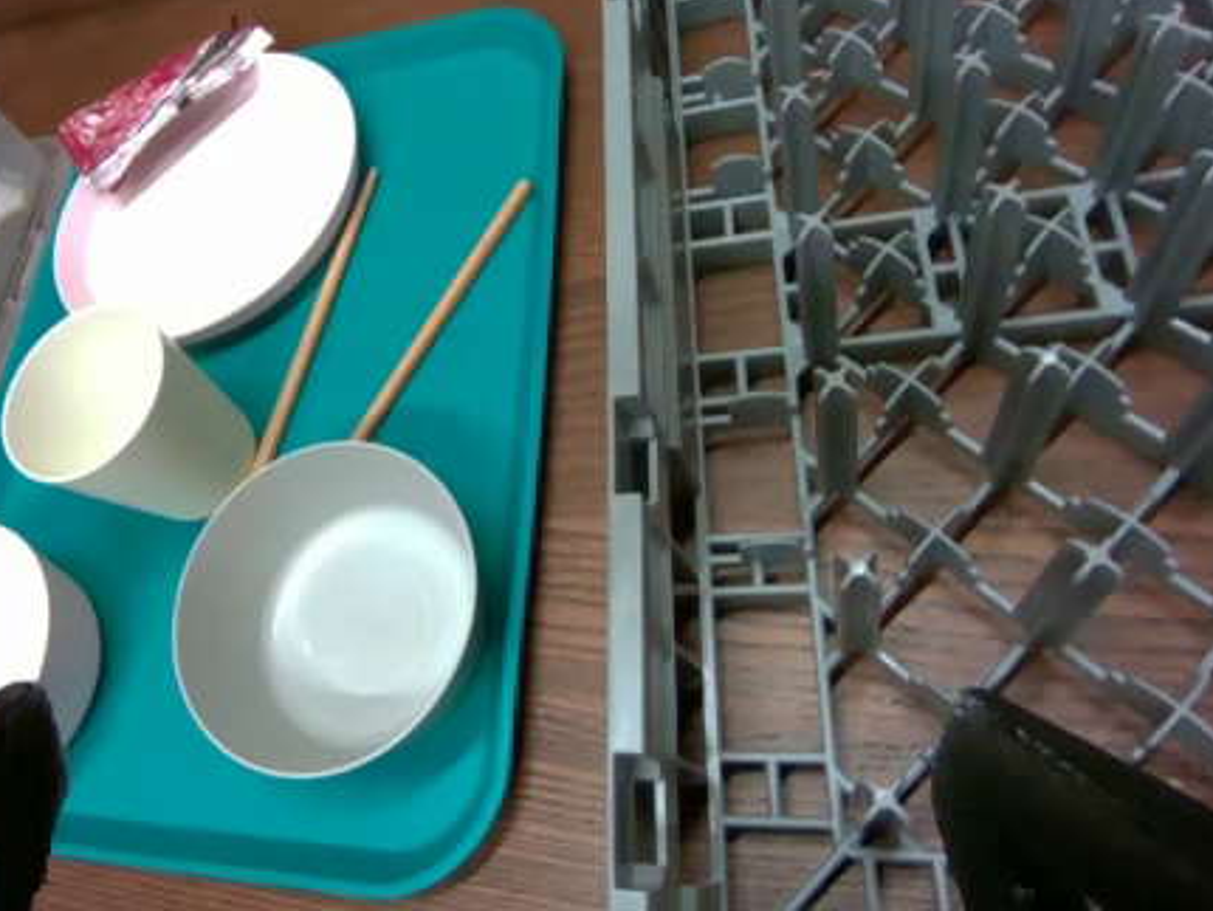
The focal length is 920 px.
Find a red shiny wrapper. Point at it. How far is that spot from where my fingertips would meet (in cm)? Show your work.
Where the fingertips would meet: pixel (492, 735), depth ~ 9.5 cm
Red shiny wrapper: pixel (102, 133), depth ~ 51.8 cm
Forward = object depth - fingertip depth = 51.8 - 9.5 = 42.3 cm
Right of the fingertips ~ -22.2 cm
Down from the fingertips ~ -18.5 cm
Distance = sqrt(forward**2 + right**2 + down**2) = sqrt(42.3**2 + (-22.2)**2 + (-18.5)**2) = 51.2 cm
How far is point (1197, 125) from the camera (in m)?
0.321
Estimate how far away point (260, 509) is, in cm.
35.8
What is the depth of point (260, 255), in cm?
46.6
